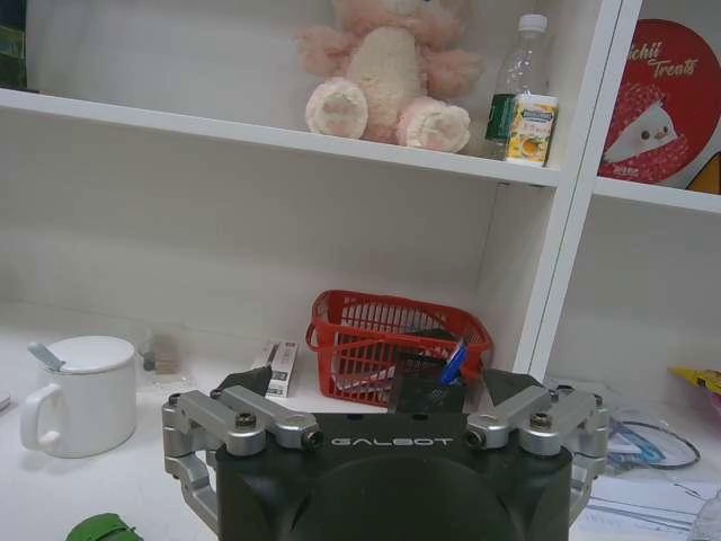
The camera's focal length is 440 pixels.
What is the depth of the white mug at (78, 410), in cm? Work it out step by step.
Actual size ≈ 12.1 cm
Opposite edges: (78, 337), (78, 457)
Size in pixels = 457 - 337 = 120 px
Distance = focal length · actual size / size in pixels = 440 · 12.1 / 120 = 44.4 cm
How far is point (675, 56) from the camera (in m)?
0.578
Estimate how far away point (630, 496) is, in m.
0.484
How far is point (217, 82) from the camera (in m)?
0.687
